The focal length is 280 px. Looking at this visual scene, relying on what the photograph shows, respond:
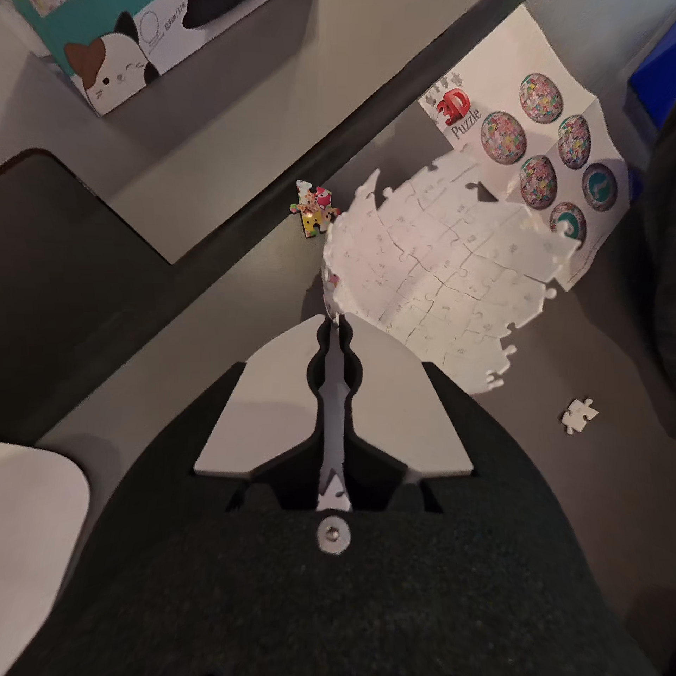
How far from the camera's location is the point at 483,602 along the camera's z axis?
4.2 cm

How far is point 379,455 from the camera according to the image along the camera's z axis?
6.6cm

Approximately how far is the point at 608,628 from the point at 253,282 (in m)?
0.196

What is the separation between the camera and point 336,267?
151 millimetres

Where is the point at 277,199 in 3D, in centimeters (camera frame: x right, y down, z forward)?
(-4.2, -9.6, 19.6)

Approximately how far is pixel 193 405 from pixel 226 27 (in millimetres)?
246

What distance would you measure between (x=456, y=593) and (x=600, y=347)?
33.0 centimetres

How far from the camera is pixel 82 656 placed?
0.122 ft

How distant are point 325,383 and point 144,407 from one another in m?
0.114

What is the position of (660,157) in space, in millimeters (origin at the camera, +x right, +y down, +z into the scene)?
(251, -140, 220)

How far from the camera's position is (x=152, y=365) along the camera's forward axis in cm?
17.6

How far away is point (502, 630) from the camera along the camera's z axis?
39 mm

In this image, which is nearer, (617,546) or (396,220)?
(396,220)

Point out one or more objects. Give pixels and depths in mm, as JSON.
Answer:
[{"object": "ball pictures", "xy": [541, 120], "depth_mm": 254}]

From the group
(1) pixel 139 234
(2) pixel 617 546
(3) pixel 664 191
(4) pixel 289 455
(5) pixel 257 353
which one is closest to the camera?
(4) pixel 289 455

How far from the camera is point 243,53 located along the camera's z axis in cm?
19.0

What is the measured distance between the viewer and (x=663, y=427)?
29.5 centimetres

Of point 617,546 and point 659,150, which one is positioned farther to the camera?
point 617,546
